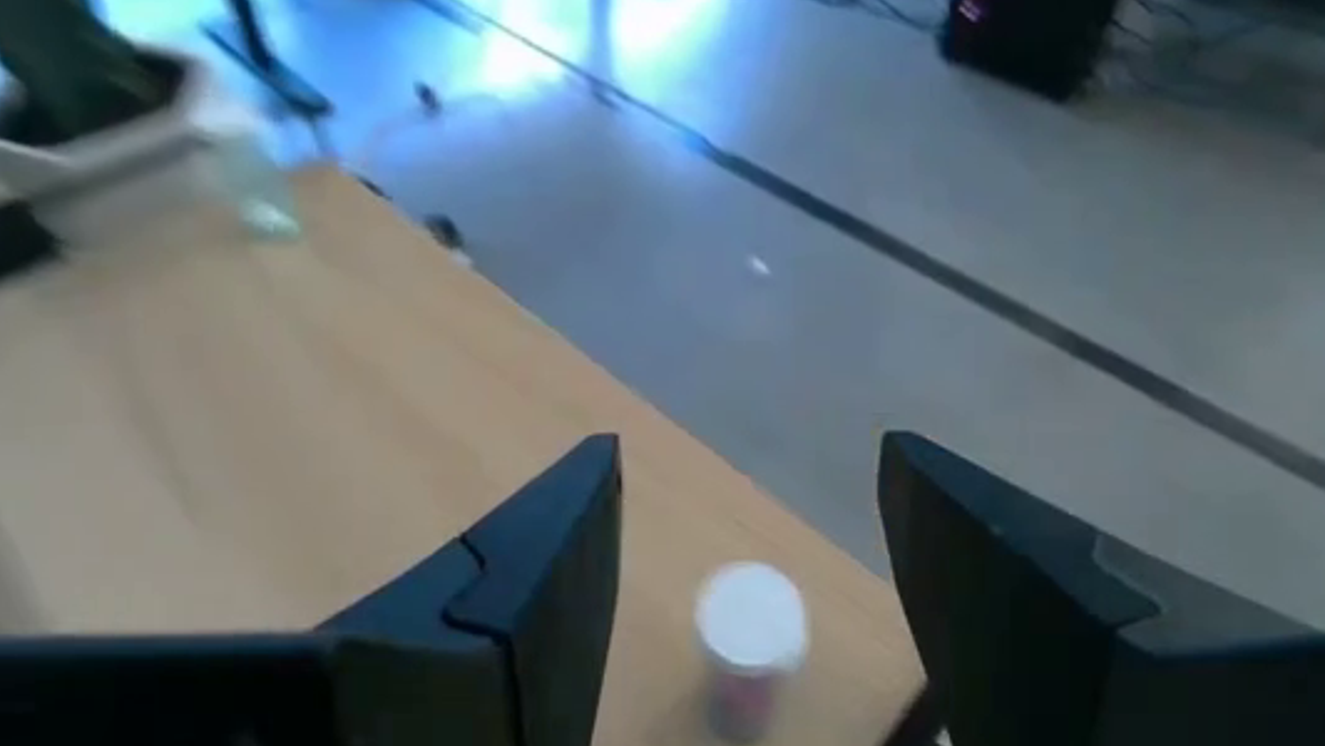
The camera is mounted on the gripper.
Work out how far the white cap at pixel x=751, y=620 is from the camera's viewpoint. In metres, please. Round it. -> 0.20 metres.
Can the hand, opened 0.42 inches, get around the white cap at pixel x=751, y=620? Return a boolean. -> False
